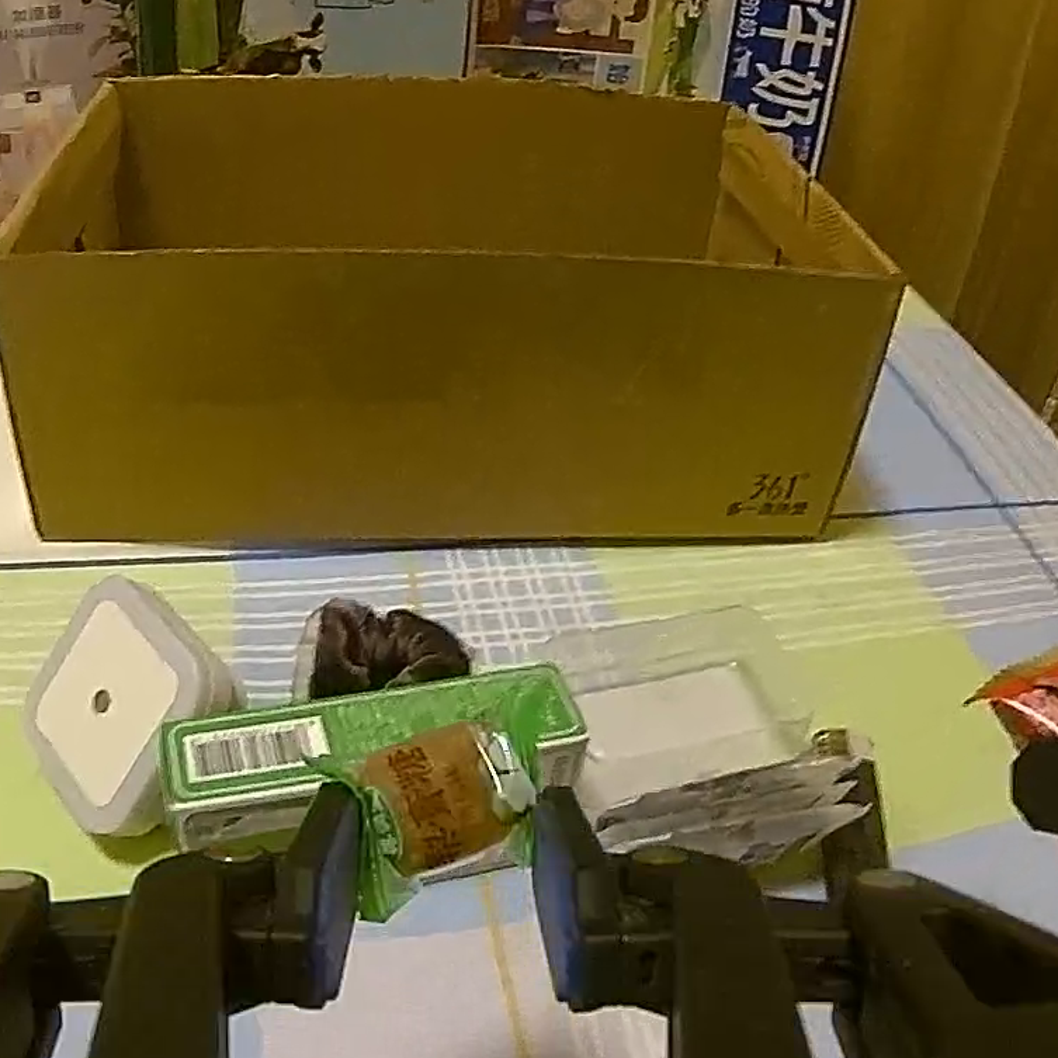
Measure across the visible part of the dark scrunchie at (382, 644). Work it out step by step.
Physical size ≈ 4.6 cm
Edges: (311, 651), (453, 632)
Size in the image = √((453 - 311)² + (651 - 632)²) = 143 px
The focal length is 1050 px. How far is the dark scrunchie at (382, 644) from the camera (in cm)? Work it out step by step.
Depth = focal length · physical size / size in the image = 1050 · 4.6 / 143 = 33.8 cm
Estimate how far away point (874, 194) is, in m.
0.859
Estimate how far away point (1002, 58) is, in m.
0.788
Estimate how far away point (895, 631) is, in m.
0.404
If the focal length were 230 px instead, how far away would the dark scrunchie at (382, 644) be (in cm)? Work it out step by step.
Depth = focal length · physical size / size in the image = 230 · 4.6 / 143 = 7.4 cm
